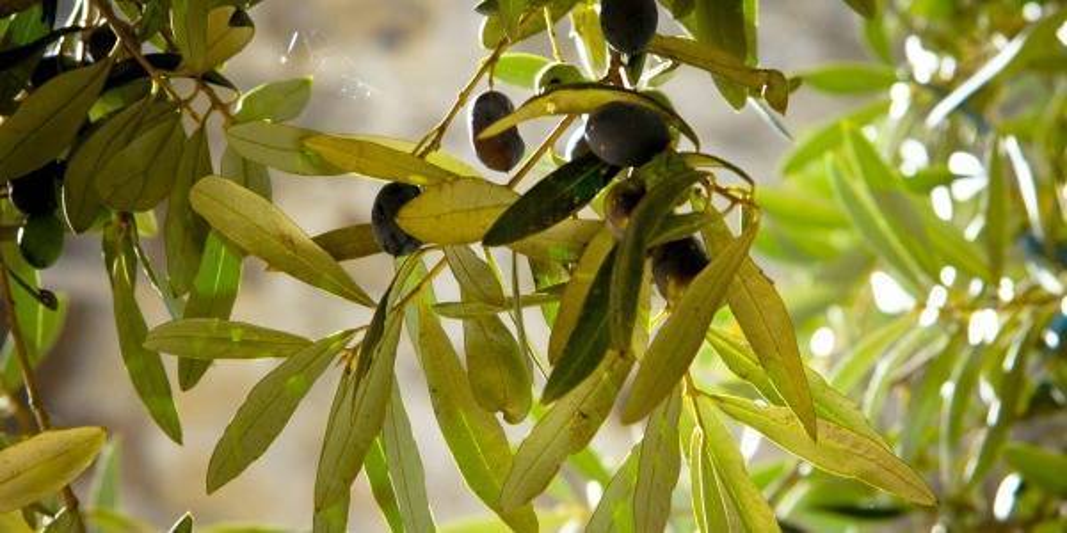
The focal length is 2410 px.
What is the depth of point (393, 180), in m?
0.57
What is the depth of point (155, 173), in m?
0.60
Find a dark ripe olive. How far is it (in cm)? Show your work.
Position in the image: (626, 134)
Opposite edges: (585, 128), (669, 139)
Size in pixels = sqrt((669 - 585)^2 + (139 - 128)^2) = 85 px
True size: about 1.9 cm
Depth = focal length * true size / size in pixels = 2410 * 1.9 / 85 = 53.9 cm
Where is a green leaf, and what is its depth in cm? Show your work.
Position in the image: (767, 327)
Opposite edges: (714, 214), (815, 436)
Size in pixels = sqrt((815 - 714)^2 + (436 - 214)^2) = 244 px
True size: about 5.6 cm
Depth = focal length * true size / size in pixels = 2410 * 5.6 / 244 = 55.3 cm
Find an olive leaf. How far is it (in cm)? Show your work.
Position in the image: (831, 448)
Opposite edges: (710, 397), (936, 498)
Size in pixels = sqrt((936 - 710)^2 + (498 - 397)^2) = 248 px
True size: about 6.0 cm
Depth = focal length * true size / size in pixels = 2410 * 6.0 / 248 = 58.3 cm
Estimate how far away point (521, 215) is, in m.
0.53
